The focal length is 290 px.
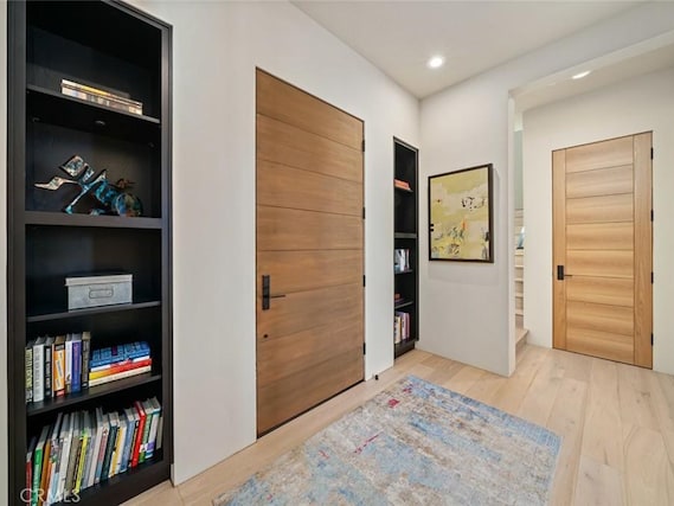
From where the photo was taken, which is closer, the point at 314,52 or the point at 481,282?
the point at 314,52

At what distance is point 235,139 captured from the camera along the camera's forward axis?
5.55 ft

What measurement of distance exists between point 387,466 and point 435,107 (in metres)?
3.25

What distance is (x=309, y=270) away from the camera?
2.13m

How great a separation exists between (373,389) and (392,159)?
6.99ft

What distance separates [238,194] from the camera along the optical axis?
171 centimetres

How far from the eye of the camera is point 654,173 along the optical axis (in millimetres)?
2626

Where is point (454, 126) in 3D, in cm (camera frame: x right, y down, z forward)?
(122, -131, 294)

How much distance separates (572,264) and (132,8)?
4.17 metres

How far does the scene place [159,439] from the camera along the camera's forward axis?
4.96 feet

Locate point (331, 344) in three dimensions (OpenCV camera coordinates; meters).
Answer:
(-0.04, 0.72, 2.28)

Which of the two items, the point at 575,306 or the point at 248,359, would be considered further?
the point at 575,306

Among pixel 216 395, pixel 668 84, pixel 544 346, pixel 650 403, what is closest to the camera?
pixel 216 395

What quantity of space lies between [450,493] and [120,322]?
6.27 feet

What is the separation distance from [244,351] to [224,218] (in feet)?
2.61

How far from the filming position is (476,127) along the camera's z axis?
276 centimetres

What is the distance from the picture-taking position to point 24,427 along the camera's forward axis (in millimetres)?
1142

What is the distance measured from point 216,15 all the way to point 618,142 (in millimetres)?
3731

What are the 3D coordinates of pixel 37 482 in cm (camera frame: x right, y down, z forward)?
(-122, 94, 122)

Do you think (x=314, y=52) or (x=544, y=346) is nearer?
(x=314, y=52)

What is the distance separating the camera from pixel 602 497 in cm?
133

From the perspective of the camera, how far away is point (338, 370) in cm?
234

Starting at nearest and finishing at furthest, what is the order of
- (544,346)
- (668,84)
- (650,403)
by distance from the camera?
(650,403) → (668,84) → (544,346)
